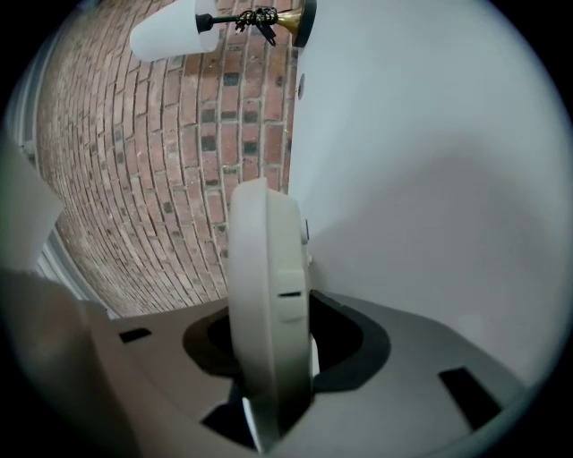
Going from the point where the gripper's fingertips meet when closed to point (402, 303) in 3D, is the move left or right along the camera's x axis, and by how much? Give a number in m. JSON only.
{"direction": "right", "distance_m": 0.088}

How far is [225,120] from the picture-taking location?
27.9 centimetres

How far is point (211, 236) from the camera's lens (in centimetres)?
43.7

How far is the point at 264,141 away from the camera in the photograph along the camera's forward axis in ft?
1.066

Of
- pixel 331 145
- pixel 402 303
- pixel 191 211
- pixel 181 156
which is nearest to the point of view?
pixel 402 303

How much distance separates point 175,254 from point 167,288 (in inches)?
11.09

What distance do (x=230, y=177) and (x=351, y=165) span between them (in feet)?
1.110

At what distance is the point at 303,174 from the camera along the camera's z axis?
25.5cm

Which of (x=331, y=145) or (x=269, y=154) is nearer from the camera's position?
(x=331, y=145)

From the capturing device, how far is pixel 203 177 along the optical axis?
1.121ft

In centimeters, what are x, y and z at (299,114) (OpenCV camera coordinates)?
(2.8, -25.2, 24.8)

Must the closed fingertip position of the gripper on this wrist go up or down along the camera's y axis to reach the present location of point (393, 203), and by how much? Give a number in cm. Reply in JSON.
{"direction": "up", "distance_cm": 7.0}

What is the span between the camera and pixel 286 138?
327 millimetres

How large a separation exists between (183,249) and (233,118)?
0.475 m

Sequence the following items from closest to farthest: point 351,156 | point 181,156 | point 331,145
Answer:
point 351,156 → point 331,145 → point 181,156

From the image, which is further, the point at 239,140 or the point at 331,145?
the point at 239,140

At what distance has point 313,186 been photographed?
214 millimetres

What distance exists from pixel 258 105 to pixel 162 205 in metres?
0.423

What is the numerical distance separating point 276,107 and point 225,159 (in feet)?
0.642

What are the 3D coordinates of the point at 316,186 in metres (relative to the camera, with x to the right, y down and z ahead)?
(0.047, -0.065, 0.204)

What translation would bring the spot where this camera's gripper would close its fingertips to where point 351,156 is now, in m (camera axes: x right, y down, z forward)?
(0.070, -0.123, 0.009)

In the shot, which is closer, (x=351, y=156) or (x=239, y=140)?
(x=351, y=156)

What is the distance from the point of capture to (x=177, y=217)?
382 millimetres

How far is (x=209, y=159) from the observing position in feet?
1.056

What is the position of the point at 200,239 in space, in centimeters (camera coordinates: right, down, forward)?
(-31.0, 4.1, 43.5)

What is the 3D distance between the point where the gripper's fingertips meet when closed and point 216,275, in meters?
0.540

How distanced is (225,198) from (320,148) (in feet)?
1.034
